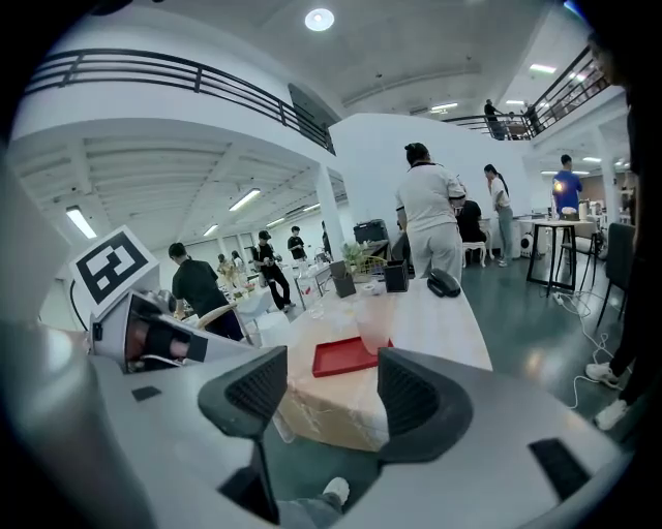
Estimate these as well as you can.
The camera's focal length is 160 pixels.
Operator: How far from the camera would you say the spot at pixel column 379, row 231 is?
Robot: 100.9 in.
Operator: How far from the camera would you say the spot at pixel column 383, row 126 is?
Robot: 95.9 in.
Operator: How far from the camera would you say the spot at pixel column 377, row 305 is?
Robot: 22.3 in.
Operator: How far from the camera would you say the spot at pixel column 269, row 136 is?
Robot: 61.2 in.
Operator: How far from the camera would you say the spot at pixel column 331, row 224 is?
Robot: 106.3 in.
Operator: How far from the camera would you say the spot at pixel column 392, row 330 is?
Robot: 16.0 in.
